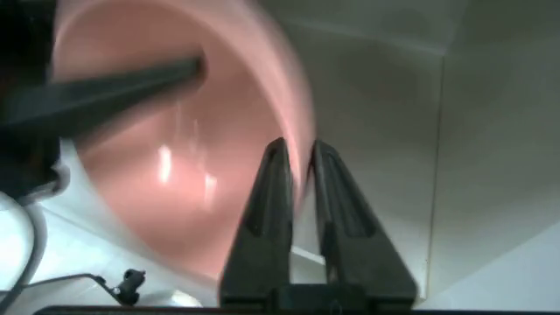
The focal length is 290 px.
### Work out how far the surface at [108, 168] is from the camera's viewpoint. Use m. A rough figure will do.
0.18

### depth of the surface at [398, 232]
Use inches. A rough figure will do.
13

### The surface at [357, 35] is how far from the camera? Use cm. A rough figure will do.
61

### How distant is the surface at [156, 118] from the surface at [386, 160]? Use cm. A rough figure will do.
32

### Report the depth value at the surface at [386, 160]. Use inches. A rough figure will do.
16

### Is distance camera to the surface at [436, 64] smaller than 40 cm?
no

